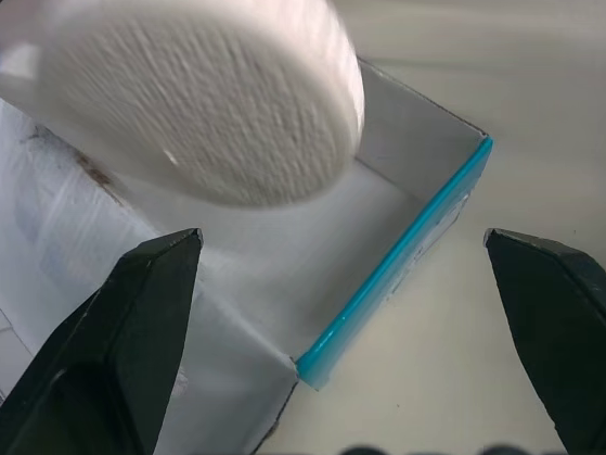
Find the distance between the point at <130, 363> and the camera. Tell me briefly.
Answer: Estimated at 7 centimetres.
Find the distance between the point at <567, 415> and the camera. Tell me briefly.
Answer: Estimated at 7 centimetres.
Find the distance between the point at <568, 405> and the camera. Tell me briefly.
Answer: Estimated at 7 centimetres.
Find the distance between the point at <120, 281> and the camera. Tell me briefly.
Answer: Estimated at 7 centimetres.
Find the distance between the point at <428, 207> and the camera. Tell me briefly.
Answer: Estimated at 17 centimetres.
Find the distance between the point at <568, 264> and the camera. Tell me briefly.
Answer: Estimated at 7 centimetres.
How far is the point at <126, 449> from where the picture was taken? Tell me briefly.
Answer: Depth: 7 centimetres.
